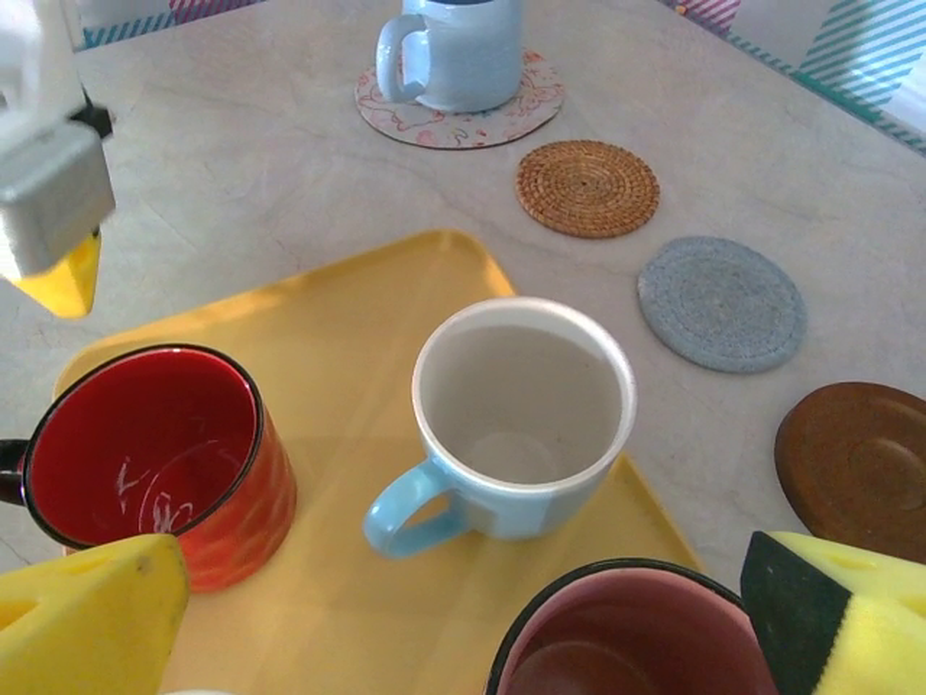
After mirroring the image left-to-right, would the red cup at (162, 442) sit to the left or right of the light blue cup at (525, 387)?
Right
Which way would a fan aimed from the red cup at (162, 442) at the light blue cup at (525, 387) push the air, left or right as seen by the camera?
Right
